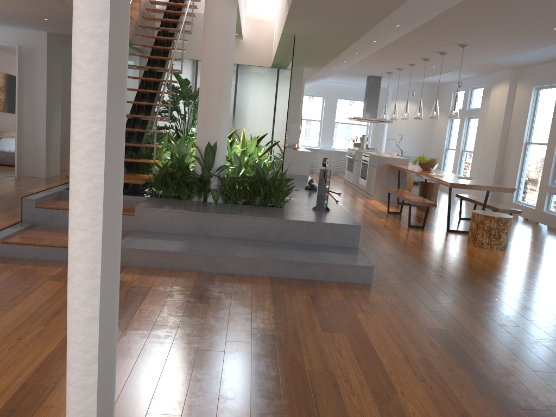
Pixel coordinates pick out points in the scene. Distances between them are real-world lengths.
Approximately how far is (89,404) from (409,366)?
77.9 inches

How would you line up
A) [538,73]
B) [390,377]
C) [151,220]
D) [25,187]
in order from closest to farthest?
[390,377]
[151,220]
[25,187]
[538,73]

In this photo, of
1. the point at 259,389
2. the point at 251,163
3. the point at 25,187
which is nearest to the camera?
the point at 259,389

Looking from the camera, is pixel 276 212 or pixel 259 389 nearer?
pixel 259 389

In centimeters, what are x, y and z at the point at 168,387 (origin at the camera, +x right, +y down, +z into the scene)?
(-50, 82, 220)

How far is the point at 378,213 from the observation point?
25.1ft

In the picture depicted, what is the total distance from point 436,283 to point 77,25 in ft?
12.6

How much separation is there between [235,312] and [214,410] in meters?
1.09

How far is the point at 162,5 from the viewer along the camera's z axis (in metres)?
7.94

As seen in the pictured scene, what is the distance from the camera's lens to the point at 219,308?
318cm

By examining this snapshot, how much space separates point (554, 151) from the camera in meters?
7.97

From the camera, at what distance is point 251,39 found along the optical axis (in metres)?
8.86

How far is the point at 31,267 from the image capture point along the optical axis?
11.9 feet

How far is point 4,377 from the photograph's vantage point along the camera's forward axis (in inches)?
84.9

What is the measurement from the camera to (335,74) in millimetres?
11086

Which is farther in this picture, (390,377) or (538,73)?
(538,73)

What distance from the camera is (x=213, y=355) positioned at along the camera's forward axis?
2527 mm

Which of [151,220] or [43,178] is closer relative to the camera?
[151,220]

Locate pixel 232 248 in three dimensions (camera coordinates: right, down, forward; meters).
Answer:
(-0.39, 0.34, 4.11)

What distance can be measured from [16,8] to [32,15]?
1.27 feet

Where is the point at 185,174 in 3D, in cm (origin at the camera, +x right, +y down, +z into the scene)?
(-94, -35, 490)

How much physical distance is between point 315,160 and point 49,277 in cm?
1091

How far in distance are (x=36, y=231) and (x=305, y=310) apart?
2492 millimetres
